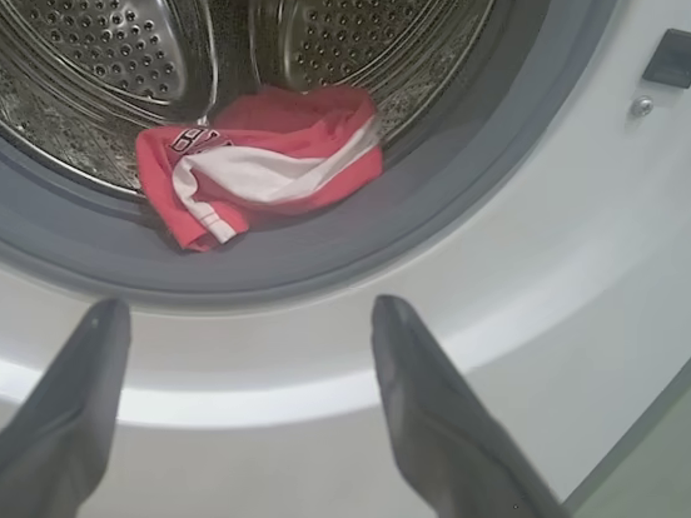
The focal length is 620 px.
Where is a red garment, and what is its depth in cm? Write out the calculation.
Location: (288, 154)
Endpoints: (149, 199), (376, 122)
Size in the image = sqrt((376 - 149)**2 + (199 - 122)**2) = 240 px
True size ~ 14.2 cm
Depth = focal length * true size / size in the image = 620 * 14.2 / 240 = 36.7 cm
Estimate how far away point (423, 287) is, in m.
0.343
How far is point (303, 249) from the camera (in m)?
0.335
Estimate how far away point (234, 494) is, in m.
0.437
